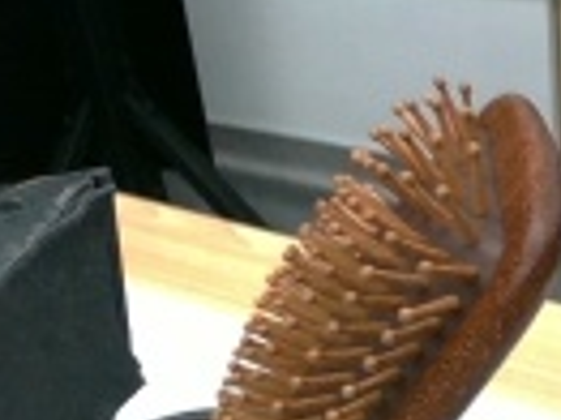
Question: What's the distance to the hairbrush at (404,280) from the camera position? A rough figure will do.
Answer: 183 millimeters

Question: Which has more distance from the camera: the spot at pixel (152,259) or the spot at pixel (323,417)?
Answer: the spot at pixel (152,259)

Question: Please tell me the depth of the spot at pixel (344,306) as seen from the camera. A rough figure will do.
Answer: 196 millimeters

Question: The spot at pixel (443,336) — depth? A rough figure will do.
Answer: 178 millimeters

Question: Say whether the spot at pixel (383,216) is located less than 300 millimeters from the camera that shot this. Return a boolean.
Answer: true

